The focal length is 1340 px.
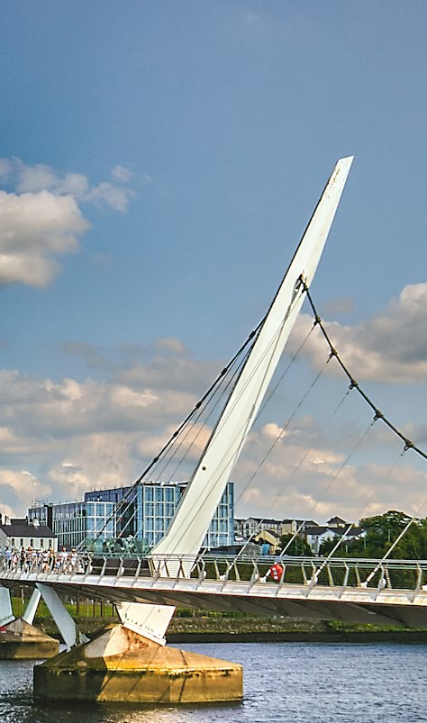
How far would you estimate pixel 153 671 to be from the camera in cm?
5146

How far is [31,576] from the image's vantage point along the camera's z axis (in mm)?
66675

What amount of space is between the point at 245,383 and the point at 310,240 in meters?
6.00

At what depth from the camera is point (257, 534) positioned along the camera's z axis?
57080 mm

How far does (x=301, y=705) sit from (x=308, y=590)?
18.2 meters

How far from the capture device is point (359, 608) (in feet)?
123

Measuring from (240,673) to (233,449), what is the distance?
10554 mm

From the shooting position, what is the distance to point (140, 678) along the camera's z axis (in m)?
51.1

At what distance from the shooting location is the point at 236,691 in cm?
5336

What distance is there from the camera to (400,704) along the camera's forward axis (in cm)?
5648

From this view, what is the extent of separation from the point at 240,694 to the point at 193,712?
4124 millimetres

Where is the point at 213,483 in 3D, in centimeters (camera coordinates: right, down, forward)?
(-2, 448, 4840)

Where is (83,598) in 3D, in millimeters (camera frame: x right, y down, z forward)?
(-6729, 12262, 68242)

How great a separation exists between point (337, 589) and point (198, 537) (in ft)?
38.8

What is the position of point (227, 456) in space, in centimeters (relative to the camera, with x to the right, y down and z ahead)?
(51, 347, 4852)

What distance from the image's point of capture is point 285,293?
49.9 m

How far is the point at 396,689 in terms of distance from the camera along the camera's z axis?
65.0m

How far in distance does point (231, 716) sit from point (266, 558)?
7.17 m
